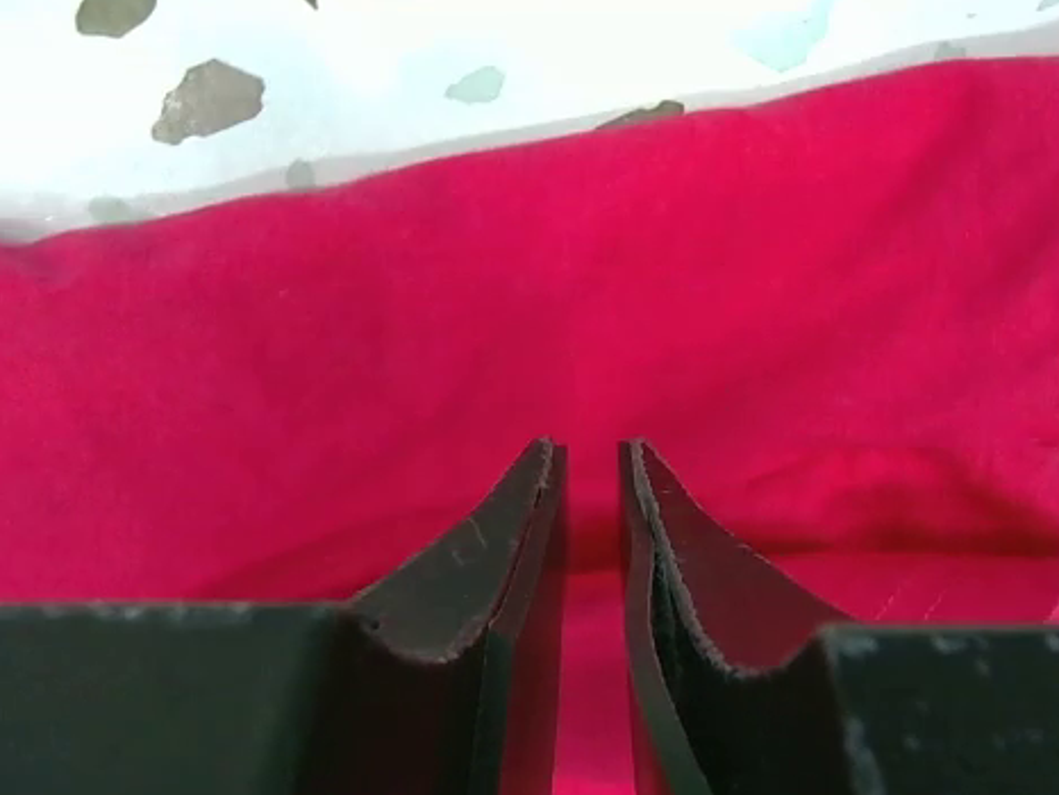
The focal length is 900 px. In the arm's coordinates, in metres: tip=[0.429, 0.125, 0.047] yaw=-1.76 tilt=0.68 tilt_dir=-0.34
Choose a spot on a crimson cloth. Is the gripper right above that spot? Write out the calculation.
Crimson cloth: at (855, 298)
Spot straight below the gripper: (573, 414)
Offset right in the picture ≈ 0.056 m
Offset up in the picture ≈ 0.022 m
Picture right, in the arm's axes = (cos(yaw), sin(yaw)) = (cos(-1.76), sin(-1.76)) = (-0.188, -0.982)
Picture up, in the arm's axes = (-sin(yaw), cos(yaw)) = (0.982, -0.188)
Move = offset right * picture right + offset up * picture up = 0.056 * (-0.188, -0.982) + 0.022 * (0.982, -0.188) = (0.011, -0.059) m
Goal = tip + move = (0.429, 0.125) + (0.011, -0.059) = (0.440, 0.066) m
Distance to move = sqrt(0.011^2 + (-0.059)^2) = 0.060 m
Lined up (within 0.02 m)? 0.060 >= 0.02, so no
